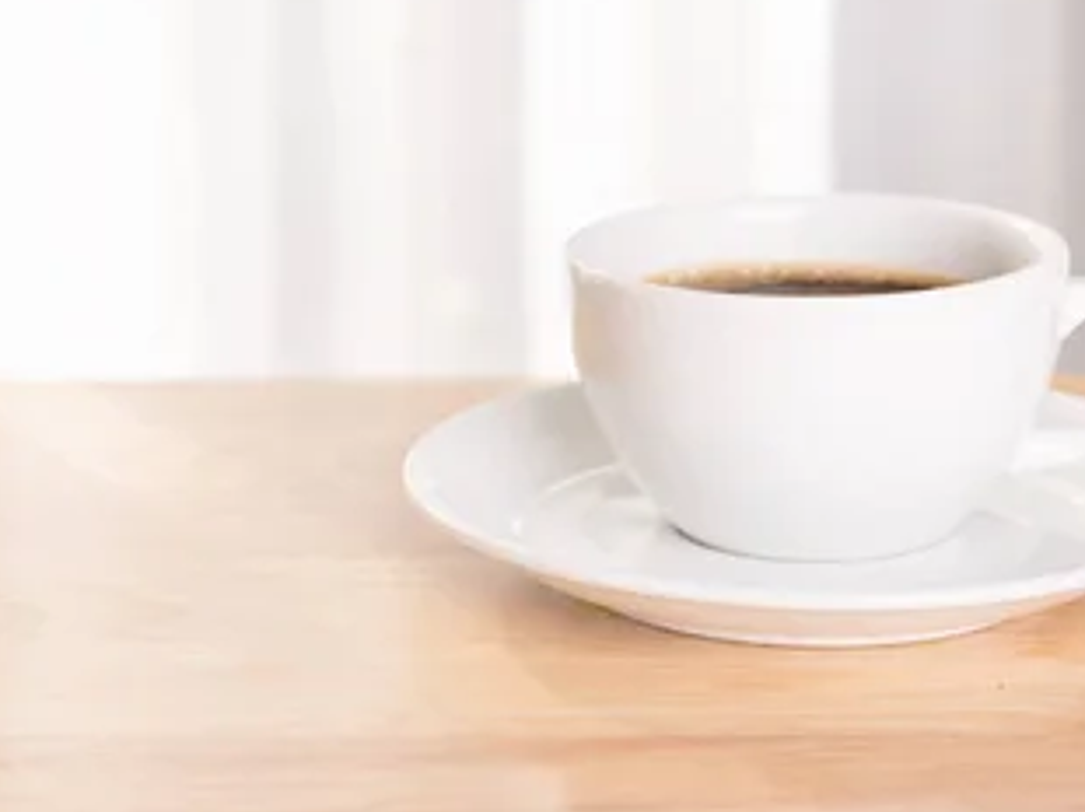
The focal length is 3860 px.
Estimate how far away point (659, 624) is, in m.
0.693
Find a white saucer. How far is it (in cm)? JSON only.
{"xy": [726, 596], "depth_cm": 66.4}
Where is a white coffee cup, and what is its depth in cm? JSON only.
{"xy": [841, 365], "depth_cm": 68.3}
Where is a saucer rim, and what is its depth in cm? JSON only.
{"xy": [796, 600], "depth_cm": 66.3}
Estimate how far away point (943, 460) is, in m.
0.693
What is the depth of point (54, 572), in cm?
73.5
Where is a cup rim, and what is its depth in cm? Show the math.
Pixel: (918, 201)
Opposite edges: (565, 243), (1065, 243)
Apparent size = 1065 - 565 = 500 px
Physical size: about 9.3 cm
Distance from the camera = focal length * physical size / apparent size = 3860 * 9.3 / 500 = 71.8 cm
